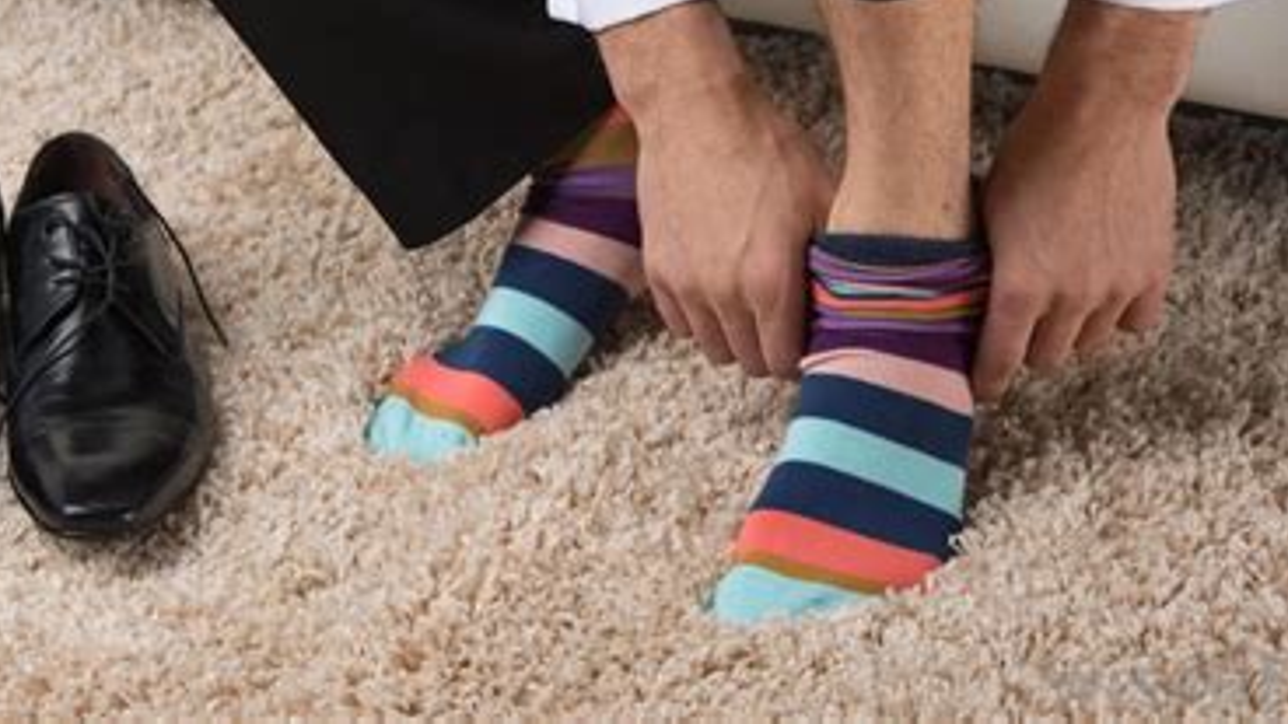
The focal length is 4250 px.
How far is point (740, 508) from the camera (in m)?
2.112
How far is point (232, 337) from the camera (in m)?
2.289
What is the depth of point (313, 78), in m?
2.215
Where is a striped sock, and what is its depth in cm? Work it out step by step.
Position in the image: (866, 431)
Opposite edges: (799, 613), (932, 243)
Span in pixels = sqrt((932 - 799)^2 + (613 - 243)^2) = 393 px
Physical span ≈ 19.0 cm
Depth = focal length * physical span / span in pixels = 4250 * 19.0 / 393 = 205.5 cm
